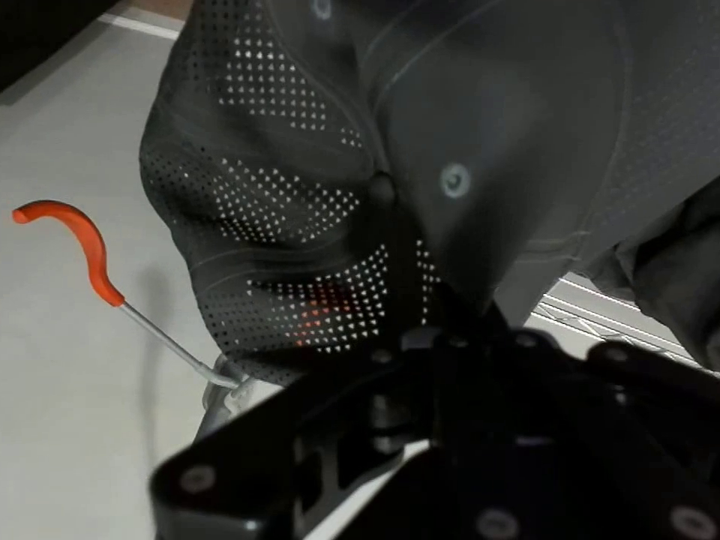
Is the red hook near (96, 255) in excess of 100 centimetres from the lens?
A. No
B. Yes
A
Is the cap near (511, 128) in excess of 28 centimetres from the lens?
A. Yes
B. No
B
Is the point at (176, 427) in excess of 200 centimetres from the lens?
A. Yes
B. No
B
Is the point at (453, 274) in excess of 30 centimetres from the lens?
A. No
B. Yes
A
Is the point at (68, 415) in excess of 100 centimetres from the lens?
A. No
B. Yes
A
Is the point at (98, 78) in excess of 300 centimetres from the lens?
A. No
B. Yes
A
